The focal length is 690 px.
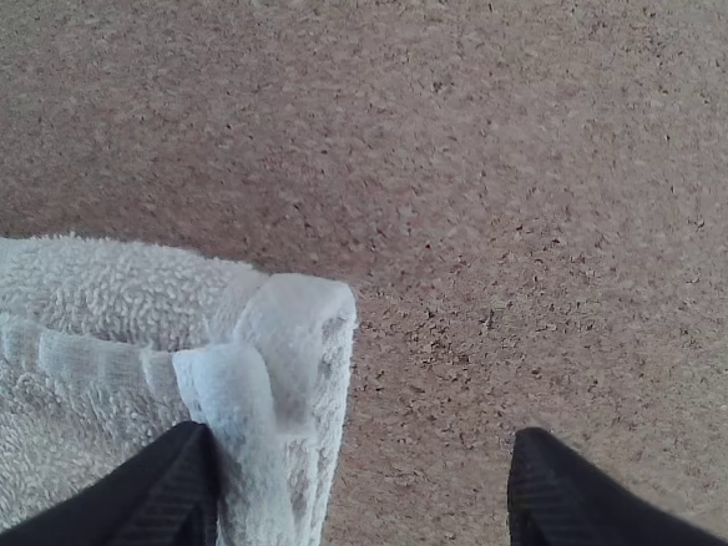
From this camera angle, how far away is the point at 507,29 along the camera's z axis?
0.126 m

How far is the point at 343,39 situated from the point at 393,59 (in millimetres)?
11

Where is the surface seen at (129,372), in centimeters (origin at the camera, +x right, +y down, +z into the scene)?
(-3.7, 1.6, 10.2)

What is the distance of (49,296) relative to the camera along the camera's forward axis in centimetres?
10.5

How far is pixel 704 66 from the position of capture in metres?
0.124

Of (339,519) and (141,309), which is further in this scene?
(339,519)

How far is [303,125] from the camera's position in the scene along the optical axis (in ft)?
0.423

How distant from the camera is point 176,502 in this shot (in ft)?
0.255

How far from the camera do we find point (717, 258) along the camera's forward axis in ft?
0.408

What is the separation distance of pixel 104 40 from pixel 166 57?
0.056ft

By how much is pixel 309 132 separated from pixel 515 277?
48mm

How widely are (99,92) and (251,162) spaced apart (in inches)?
1.53

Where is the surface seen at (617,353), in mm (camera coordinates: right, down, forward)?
(49, 16, 126)

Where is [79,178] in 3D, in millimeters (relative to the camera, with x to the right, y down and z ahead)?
(-60, -20, 132)

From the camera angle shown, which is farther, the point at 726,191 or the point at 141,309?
the point at 726,191

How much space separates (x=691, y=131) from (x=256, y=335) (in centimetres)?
9.5

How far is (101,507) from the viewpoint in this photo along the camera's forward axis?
6.2 centimetres

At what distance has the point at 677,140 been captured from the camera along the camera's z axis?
12.4cm

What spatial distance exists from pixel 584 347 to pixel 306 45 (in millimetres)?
80

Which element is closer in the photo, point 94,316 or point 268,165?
point 94,316

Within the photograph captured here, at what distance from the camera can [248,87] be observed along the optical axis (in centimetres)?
13.0
